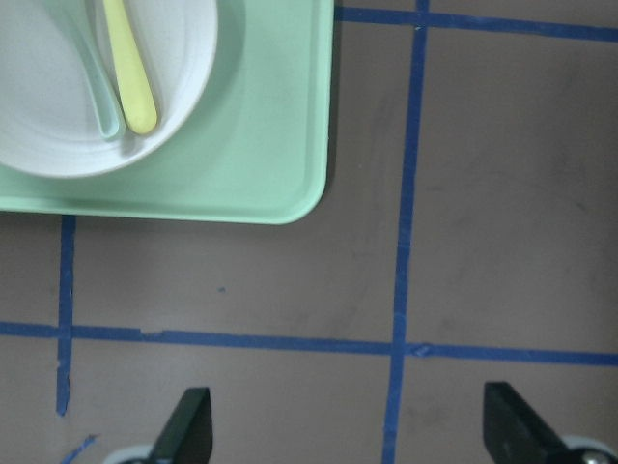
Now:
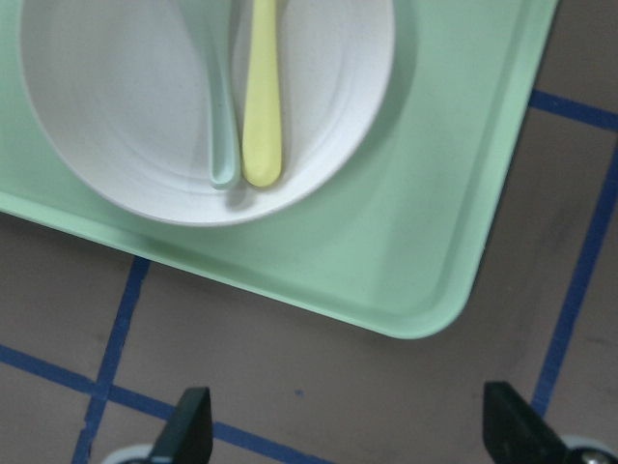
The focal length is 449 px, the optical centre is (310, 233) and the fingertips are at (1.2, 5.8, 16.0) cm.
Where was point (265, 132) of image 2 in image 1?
[136, 88]
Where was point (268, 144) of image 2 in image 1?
[142, 98]
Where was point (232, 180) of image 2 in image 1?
[119, 131]
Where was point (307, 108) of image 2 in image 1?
[167, 63]
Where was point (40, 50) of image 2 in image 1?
out of view
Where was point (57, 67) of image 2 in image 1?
out of view
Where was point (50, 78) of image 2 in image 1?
out of view
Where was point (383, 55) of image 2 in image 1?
[211, 6]
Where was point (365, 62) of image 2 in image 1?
[202, 15]
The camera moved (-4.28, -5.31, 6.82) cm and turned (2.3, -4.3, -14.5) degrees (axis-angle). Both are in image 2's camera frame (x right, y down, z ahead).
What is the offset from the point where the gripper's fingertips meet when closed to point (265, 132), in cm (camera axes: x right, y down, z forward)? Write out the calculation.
In image 1: (136, 88)
Lens distortion: small
With the camera's turn undone = (136, 88) rotated by (-2.3, 4.3, 14.5) degrees = (213, 77)
Parallax in y = 77 - 132 = -55 px
Pixels from centre = 77 - 233 = -156 px
Depth = (focal length * move down - pixels from centre * move ahead) / parallax = (449 * (-5.31) - (-156) * 6.82) / (-55) = (-2384.19 - (-1063.92)) / (-55) = -1320.27 / (-55) = 24.0 cm
Right of the camera = (x - centre x) * depth / focal length = (265 - 310) * 24.0 / 449 = -2.4 cm
Down from the camera = (y - centre y) * depth / focal length = (132 - 233) * 24.0 / 449 = -5.4 cm
From the fingertips = (right, down, depth) - fingertips = (-2.4, -5.4, 24.0) - (1.2, 5.8, 16.0) = (-3.6, -11.2, 8.0) cm
If I closed now, would that point be between the fingertips? no
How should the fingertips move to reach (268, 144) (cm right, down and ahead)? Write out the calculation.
In image 1: (142, 98)
Lens distortion: small
With the camera's turn undone = (142, 98) rotated by (-2.3, 4.3, 14.5) degrees = (216, 88)
Parallax in y = 88 - 144 = -56 px
Pixels from centre = 88 - 233 = -145 px
Depth = (focal length * move down - pixels from centre * move ahead) / parallax = (449 * (-5.31) - (-145) * 6.82) / (-56) = (-2384.19 - (-988.9)) / (-56) = -1395.29 / (-56) = 24.9 cm
Right of the camera = (x - centre x) * depth / focal length = (268 - 310) * 24.9 / 449 = -2.3 cm
Down from the camera = (y - centre y) * depth / focal length = (144 - 233) * 24.9 / 449 = -4.9 cm
From the fingertips = (right, down, depth) - fingertips = (-2.3, -4.9, 24.9) - (1.2, 5.8, 16.0) = (-3.5, -10.7, 8.9) cm
If I closed now, would that point be between the fingertips? no
